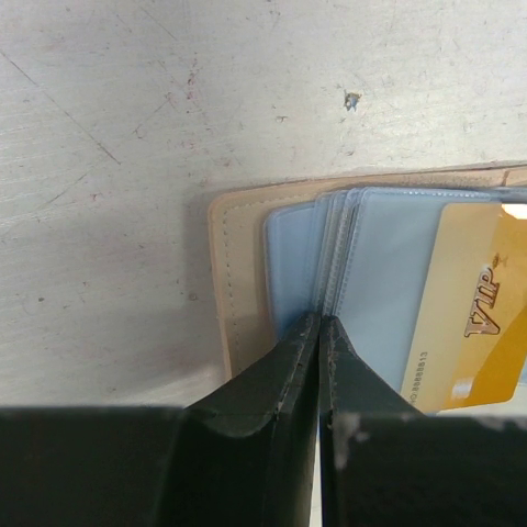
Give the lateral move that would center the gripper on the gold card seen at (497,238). right by 2.4 in
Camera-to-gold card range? 6.4 in
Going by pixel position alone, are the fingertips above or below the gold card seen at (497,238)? below
